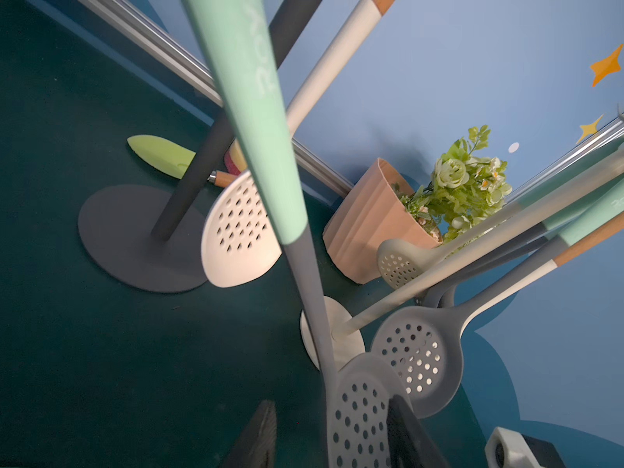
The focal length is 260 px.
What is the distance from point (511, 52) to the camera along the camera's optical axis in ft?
1.601

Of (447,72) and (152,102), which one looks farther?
(447,72)

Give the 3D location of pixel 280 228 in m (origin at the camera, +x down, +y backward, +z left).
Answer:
(-0.001, -0.071, 0.008)

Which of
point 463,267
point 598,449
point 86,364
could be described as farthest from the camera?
point 598,449

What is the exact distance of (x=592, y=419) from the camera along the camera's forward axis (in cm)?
44.8

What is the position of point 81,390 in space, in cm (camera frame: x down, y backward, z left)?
(10.7, -19.6, 16.7)

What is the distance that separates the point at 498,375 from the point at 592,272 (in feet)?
0.997

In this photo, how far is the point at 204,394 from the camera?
24.4 cm

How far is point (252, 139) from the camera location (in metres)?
0.057

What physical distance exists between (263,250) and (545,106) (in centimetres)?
70.0

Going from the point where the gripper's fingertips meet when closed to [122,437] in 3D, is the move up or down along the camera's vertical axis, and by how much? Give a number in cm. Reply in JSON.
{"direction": "down", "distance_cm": 8.3}

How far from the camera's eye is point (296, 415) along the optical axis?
0.288 metres

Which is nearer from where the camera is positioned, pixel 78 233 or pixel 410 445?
pixel 410 445

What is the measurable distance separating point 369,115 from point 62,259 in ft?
1.694

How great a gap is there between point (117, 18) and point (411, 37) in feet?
1.438

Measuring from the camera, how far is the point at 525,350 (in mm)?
564

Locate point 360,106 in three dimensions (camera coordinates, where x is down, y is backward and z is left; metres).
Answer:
(-0.236, -0.534, -0.100)

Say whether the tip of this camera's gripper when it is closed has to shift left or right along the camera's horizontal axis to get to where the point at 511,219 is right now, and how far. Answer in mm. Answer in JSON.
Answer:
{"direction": "right", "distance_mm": 203}

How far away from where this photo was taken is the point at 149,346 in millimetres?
239

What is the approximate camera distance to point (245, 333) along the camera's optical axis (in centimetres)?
30.7

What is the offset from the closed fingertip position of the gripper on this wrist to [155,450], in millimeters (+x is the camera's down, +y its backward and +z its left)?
(99, -109, 128)

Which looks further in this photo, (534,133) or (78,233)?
(534,133)

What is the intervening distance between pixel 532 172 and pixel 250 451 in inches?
34.96

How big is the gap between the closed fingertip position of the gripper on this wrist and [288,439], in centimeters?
23.1

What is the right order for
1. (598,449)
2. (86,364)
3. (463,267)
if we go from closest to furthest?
(86,364) → (463,267) → (598,449)

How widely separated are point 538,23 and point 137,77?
683 mm

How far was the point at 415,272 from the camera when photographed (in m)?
0.355
